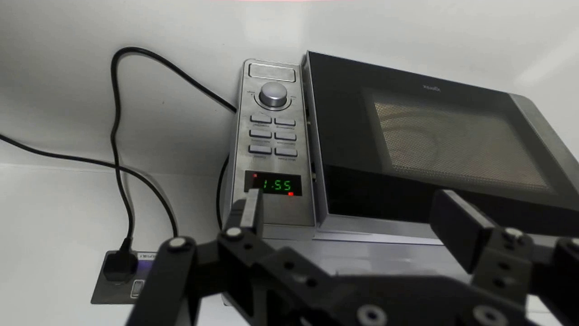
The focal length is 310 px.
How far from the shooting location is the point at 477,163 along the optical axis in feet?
1.161

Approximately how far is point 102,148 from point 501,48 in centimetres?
65.6

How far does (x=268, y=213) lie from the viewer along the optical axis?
0.275m

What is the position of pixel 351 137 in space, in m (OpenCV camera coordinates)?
(0.070, -0.027, 0.326)

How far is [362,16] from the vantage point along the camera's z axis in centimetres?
38.4

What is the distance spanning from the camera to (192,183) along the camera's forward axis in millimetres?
632

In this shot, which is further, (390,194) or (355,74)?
(355,74)

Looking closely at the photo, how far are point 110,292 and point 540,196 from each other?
1.977 ft

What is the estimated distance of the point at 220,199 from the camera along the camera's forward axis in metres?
0.617

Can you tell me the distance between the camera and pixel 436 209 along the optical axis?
0.518 feet

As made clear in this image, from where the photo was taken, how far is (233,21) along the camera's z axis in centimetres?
38.3

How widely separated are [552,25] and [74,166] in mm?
791

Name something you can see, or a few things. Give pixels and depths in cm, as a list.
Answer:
- door (434, 136): 36.3 cm

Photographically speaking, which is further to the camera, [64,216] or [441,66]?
[64,216]

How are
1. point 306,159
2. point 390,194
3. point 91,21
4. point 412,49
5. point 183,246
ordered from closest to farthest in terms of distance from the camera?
point 183,246 → point 390,194 → point 306,159 → point 91,21 → point 412,49

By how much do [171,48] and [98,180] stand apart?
13.01 inches

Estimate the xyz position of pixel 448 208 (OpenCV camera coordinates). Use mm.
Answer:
(77, 22, 147)

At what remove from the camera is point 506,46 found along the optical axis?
0.425 metres
